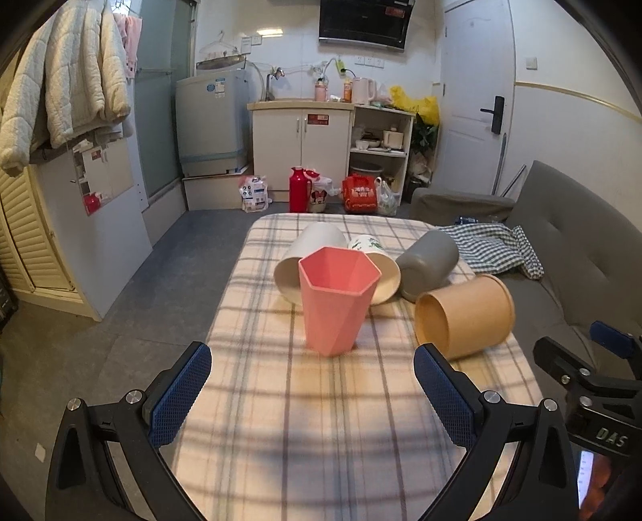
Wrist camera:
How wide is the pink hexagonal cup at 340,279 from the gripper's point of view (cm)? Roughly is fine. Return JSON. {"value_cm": 6}
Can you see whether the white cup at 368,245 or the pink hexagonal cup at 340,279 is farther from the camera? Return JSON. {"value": "white cup"}
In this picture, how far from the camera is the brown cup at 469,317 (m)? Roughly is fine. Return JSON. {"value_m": 0.19}
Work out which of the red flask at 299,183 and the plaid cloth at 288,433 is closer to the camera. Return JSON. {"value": "plaid cloth"}
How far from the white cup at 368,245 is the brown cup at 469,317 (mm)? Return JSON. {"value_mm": 148}
